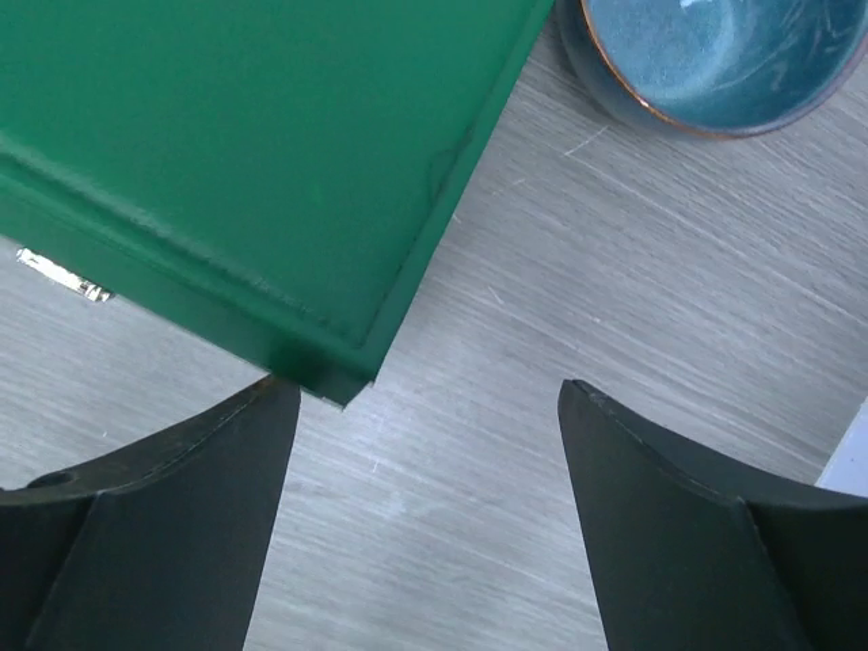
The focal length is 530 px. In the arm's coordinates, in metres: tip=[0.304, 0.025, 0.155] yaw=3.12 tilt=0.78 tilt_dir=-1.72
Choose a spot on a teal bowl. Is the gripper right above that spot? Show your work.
Teal bowl: at (715, 68)
Where the gripper would land: (397, 332)
Error right in the image ≈ 0.165 m
Error up in the image ≈ 0.140 m
Image right, in the arm's axes = (cos(yaw), sin(yaw)) = (cos(3.12), sin(3.12)) = (-1.000, 0.022)
Image up, in the arm's axes = (-sin(yaw), cos(yaw)) = (-0.022, -1.000)
Move = error right × image right + error up × image up = 0.165 × (-1.000, 0.022) + 0.140 × (-0.022, -1.000) = (-0.168, -0.136) m
Target = tip + move = (0.304, 0.025) + (-0.168, -0.136) = (0.136, -0.111) m
Distance to move = √((-0.168)² + (-0.136)²) = 0.216 m
Lined up (within 0.02 m)? 0.216 ≥ 0.02, so no
